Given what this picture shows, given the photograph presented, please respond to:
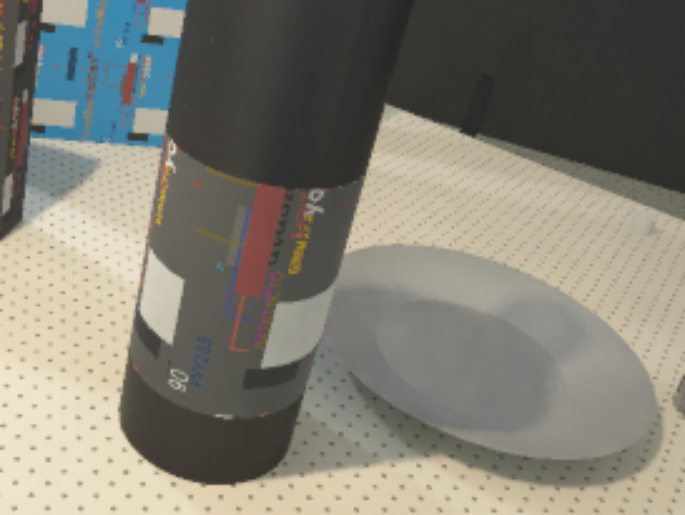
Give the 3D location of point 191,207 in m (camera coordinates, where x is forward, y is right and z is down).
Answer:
(0.349, -0.061, -0.020)

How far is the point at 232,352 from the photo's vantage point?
1.232 feet

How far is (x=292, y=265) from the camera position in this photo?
1.180 feet

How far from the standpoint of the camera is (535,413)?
521mm

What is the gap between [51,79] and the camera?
64.5 centimetres

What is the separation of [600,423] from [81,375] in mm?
280

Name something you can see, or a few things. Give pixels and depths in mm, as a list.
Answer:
- plate (488, 352): 561 mm
- bottle (269, 129): 325 mm

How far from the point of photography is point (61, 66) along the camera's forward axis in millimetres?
643

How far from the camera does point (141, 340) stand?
395 millimetres

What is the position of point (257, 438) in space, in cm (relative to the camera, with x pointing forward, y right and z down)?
(40.7, -4.0, 8.1)

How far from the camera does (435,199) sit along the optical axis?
749mm

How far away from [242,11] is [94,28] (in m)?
0.371

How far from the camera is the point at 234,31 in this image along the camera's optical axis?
312 mm

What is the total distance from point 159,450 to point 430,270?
0.865 ft
